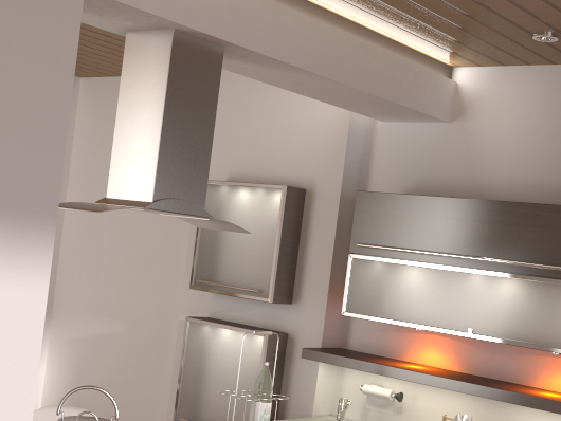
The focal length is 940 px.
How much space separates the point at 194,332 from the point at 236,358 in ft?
1.11

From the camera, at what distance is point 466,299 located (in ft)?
13.1

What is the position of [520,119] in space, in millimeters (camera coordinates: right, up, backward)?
(1097, 419, -4271)

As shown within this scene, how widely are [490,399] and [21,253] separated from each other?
234 centimetres

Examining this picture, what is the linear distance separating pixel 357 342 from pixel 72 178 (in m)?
2.61

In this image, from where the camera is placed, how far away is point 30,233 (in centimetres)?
281

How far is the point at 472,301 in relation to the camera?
3.97 m

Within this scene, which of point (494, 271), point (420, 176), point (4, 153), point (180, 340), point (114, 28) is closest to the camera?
point (4, 153)

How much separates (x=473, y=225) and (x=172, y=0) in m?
1.64

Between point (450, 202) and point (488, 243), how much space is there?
269 mm

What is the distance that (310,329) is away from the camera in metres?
4.74

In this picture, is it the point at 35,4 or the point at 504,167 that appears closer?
the point at 35,4

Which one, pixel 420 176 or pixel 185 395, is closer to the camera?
pixel 420 176

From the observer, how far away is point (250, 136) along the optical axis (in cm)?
517

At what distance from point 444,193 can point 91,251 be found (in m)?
2.67

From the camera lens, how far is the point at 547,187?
4.14m

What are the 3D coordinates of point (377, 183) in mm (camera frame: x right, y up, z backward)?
(492, 136, -4758)

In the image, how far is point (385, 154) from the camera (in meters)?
4.74

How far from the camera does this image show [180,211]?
3334 millimetres

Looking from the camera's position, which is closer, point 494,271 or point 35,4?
point 35,4

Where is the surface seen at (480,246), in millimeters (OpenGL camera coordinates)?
(854, -156, -3976)

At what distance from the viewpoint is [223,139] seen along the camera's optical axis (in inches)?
209

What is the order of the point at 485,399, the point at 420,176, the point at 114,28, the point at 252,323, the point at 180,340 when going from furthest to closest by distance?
the point at 180,340
the point at 252,323
the point at 420,176
the point at 485,399
the point at 114,28
